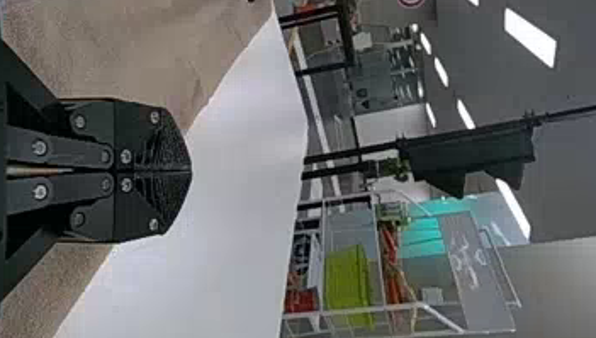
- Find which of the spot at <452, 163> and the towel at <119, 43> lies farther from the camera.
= spot at <452, 163>
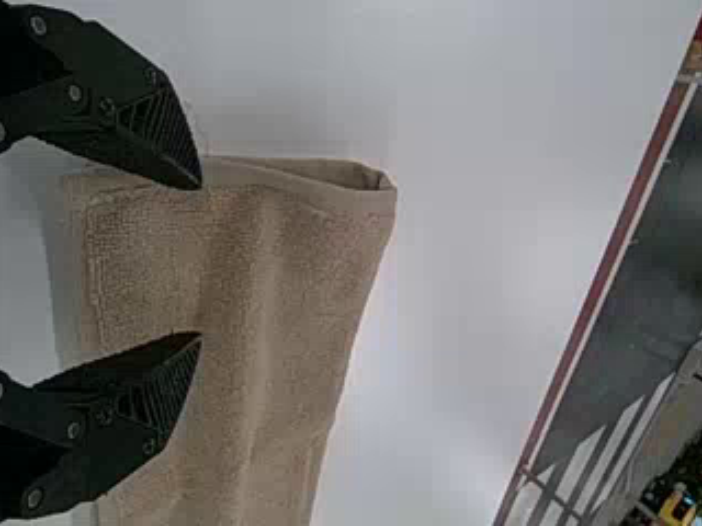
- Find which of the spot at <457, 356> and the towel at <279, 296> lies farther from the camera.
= spot at <457, 356>
